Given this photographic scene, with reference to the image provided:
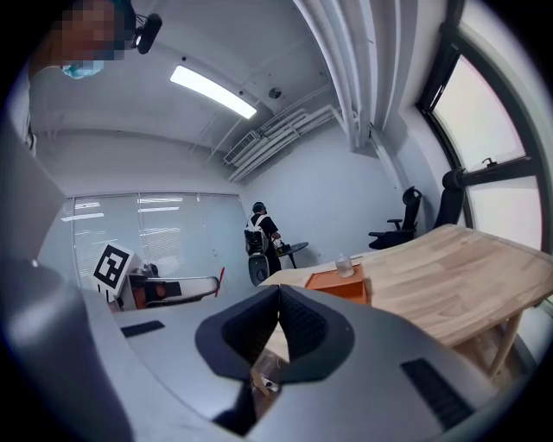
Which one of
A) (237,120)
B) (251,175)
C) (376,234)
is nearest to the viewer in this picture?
(376,234)

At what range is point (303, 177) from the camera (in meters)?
2.540

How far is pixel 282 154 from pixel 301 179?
2.517 ft

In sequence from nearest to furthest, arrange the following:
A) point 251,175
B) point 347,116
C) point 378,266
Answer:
point 378,266 < point 347,116 < point 251,175

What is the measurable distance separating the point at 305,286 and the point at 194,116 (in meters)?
2.912

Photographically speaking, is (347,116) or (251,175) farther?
(251,175)

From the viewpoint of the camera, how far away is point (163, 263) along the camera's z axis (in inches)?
62.25

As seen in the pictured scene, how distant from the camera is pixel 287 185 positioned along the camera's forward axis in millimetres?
2739

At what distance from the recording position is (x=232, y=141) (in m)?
2.655

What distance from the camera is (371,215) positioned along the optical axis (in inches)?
76.36

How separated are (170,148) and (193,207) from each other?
56.72 inches

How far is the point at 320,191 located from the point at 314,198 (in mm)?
189

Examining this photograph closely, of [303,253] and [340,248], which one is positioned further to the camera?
[303,253]

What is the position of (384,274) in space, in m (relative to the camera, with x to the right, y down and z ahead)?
(0.466, 0.234, 0.453)

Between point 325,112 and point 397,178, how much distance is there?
1612mm

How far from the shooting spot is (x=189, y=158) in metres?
2.386

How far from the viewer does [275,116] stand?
82.43 inches

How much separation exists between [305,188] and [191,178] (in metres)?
2.347

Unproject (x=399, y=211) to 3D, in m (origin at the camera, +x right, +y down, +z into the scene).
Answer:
(1.980, -0.142, 1.675)

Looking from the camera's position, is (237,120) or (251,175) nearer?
(237,120)

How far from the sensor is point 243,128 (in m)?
2.427

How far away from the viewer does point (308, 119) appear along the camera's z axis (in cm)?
191.8

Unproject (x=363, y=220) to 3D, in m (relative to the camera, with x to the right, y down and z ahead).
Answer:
(1.471, -0.001, 2.026)
